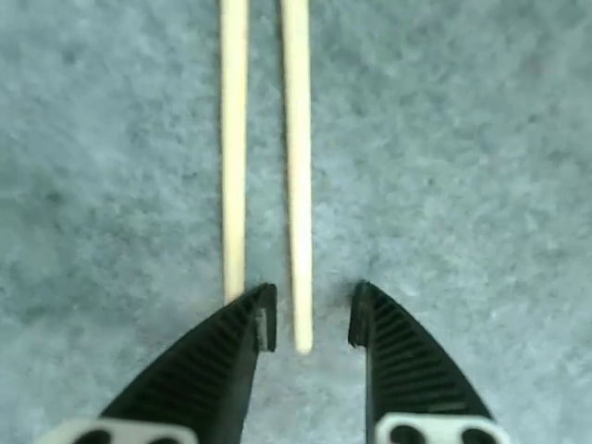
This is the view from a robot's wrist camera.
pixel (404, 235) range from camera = 12.9 centimetres
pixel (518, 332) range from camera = 14.4 centimetres
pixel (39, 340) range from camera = 14.2 centimetres
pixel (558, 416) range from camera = 15.9 centimetres
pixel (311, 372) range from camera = 14.9 centimetres
